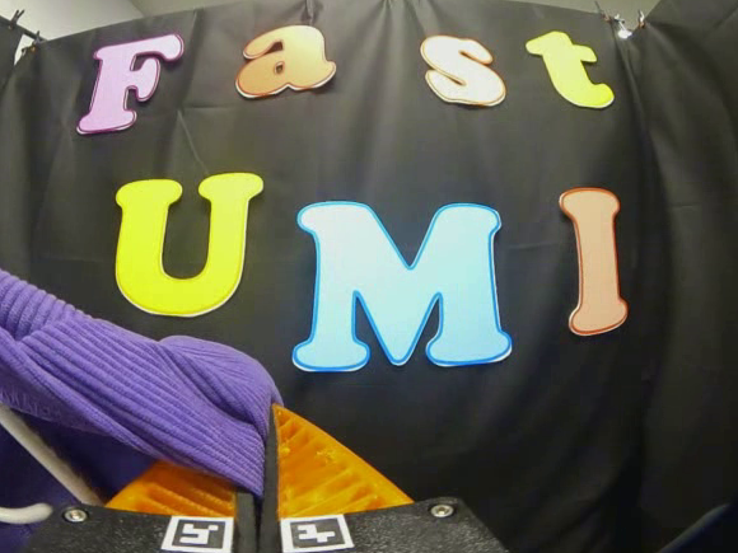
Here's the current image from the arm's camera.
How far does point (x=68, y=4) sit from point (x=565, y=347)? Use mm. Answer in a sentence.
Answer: A string stretched from point (x=565, y=347) to point (x=68, y=4) would measure 2496 mm.
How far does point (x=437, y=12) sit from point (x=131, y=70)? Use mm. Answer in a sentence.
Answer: A string stretched from point (x=131, y=70) to point (x=437, y=12) would measure 841 mm.
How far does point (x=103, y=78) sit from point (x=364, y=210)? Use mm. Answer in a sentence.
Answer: A string stretched from point (x=364, y=210) to point (x=103, y=78) would measure 823 mm.
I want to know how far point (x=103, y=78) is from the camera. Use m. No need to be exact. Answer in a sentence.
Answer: Relative to the camera, point (x=103, y=78) sits at a depth of 0.78 m.
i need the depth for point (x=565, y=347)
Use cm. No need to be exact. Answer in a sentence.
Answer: Point (x=565, y=347) lies at roughly 69 cm from the camera.
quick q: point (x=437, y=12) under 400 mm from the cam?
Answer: No.
